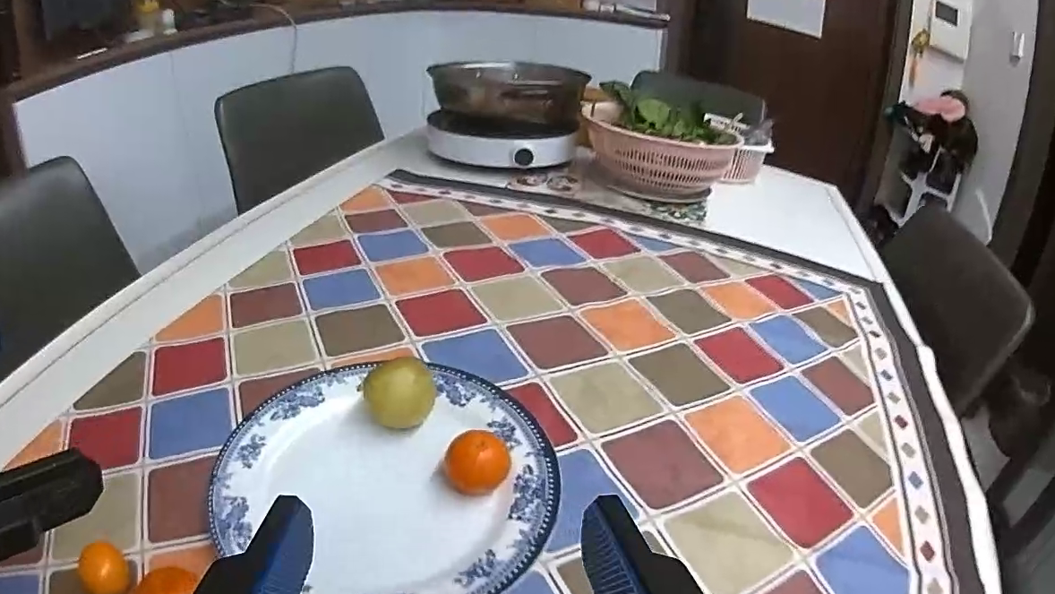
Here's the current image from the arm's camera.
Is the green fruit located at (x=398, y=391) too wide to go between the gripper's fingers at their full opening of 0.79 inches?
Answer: yes
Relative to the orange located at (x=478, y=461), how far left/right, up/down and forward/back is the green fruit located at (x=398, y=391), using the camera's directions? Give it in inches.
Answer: 2.0 inches to the left, 1.5 inches up, 1.4 inches forward
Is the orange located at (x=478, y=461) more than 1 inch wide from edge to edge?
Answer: yes
